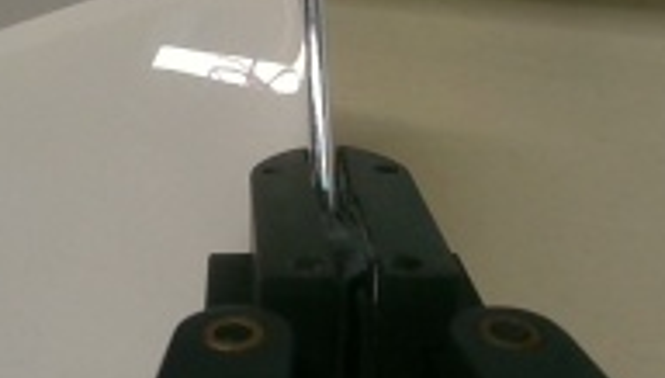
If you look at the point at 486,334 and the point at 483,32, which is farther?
the point at 483,32

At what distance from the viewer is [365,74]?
167 mm

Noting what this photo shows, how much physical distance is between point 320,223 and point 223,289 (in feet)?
0.043

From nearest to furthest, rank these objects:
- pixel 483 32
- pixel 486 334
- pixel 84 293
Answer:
pixel 486 334
pixel 84 293
pixel 483 32

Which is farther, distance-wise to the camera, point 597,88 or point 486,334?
point 597,88

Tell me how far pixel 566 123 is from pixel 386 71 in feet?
0.132

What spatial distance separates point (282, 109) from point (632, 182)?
6.2 cm

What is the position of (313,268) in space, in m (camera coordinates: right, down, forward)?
(-0.002, 0.008, 0.077)

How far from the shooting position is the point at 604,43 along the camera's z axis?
147 mm

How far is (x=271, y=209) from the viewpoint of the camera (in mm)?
86

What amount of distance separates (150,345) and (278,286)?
50mm

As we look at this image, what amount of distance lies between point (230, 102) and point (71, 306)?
0.045 m

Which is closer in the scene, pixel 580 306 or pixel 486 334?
pixel 486 334

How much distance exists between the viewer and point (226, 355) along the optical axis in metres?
0.067

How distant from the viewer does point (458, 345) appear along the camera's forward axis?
0.070 meters

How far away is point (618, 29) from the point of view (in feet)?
0.480

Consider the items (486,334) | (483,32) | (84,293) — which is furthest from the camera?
(483,32)

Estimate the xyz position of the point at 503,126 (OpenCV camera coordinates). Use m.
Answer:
(0.033, -0.012, 0.149)

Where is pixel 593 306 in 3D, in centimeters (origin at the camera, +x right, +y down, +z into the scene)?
(4.3, 1.9, 13.0)

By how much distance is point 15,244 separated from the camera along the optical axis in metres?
0.141

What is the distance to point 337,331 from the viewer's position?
0.077 metres

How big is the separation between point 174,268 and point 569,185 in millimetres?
72

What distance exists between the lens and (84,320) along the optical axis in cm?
12.4
